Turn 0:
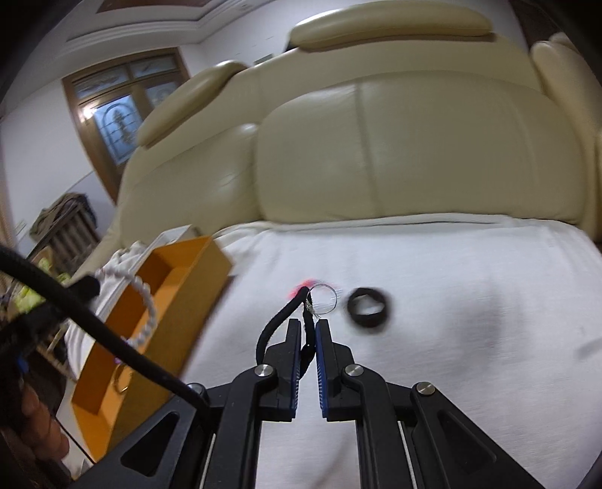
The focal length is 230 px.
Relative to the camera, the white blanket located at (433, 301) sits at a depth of 20.3 cm.
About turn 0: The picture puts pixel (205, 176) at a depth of 49.0 cm.
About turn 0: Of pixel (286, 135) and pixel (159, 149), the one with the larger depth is pixel (159, 149).
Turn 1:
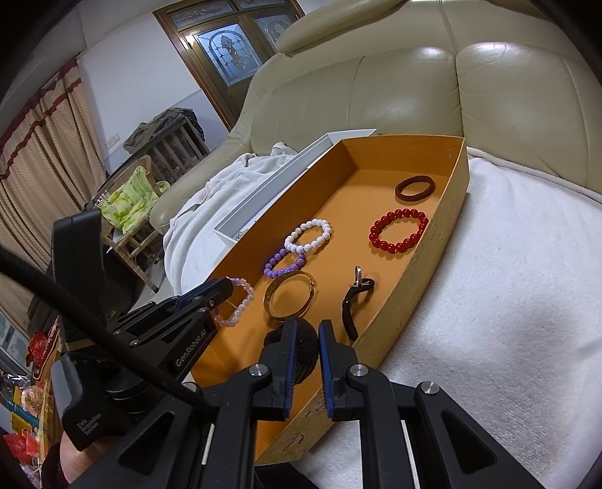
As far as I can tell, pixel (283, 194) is 29.6 cm from the camera.
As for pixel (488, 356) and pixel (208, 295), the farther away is pixel (208, 295).
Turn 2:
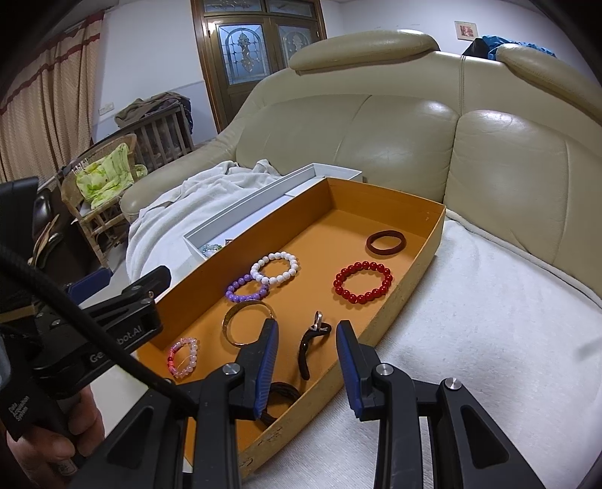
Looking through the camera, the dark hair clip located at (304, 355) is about 21.1 cm away.
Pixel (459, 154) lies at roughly 33.5 cm from the camera.
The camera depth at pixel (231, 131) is 83.3 cm.
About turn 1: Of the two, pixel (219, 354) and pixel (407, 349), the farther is pixel (219, 354).
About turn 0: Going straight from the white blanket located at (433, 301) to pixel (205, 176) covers 52.6 cm.
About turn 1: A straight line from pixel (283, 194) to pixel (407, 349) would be 23.6 cm long.
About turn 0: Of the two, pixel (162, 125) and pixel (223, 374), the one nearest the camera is pixel (223, 374).
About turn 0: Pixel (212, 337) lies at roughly 26.2 cm from the camera.
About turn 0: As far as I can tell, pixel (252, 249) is 39.3 cm from the camera.
